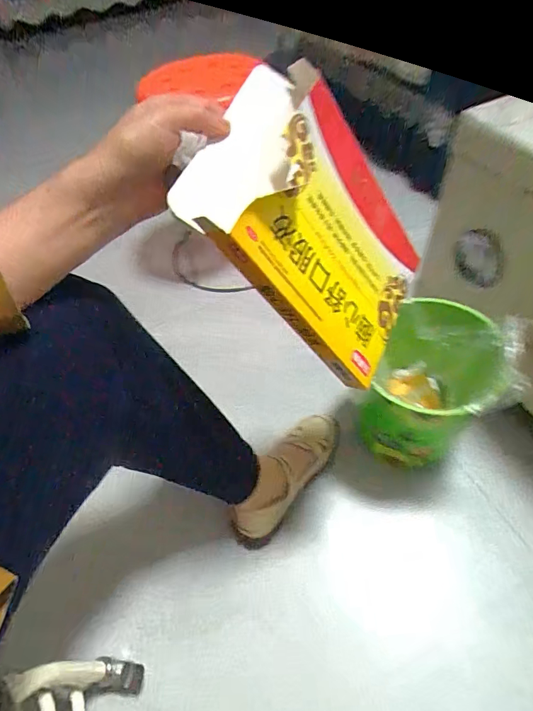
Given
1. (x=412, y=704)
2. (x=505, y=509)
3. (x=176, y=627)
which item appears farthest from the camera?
(x=505, y=509)

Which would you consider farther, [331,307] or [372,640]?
[372,640]

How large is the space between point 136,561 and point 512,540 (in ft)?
1.960

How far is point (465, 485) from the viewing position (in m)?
0.667

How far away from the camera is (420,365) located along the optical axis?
0.724 metres

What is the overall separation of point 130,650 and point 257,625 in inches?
7.16

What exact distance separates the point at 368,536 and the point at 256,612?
20.5cm

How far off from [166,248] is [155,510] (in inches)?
30.45

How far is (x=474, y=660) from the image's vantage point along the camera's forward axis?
541 mm

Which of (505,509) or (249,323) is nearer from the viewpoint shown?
(505,509)

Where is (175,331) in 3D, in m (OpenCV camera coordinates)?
(-0.217, -0.058, 0.966)

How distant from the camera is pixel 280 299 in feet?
1.116

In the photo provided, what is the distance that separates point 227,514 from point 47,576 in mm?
295

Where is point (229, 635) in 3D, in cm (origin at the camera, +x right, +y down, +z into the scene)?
(-5.4, 40.3, 58.2)

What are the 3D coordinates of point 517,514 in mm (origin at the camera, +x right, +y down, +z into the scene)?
(404, 255, 651)

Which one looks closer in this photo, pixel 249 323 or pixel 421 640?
pixel 421 640

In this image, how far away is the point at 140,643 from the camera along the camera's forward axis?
1.899 feet

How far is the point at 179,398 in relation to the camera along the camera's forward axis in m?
0.466

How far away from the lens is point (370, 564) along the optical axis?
62.5 centimetres

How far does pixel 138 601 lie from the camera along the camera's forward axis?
610 mm

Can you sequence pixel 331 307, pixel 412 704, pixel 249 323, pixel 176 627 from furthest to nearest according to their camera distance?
1. pixel 249 323
2. pixel 176 627
3. pixel 412 704
4. pixel 331 307

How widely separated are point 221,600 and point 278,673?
0.120 m

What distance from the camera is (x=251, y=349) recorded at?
0.920 metres
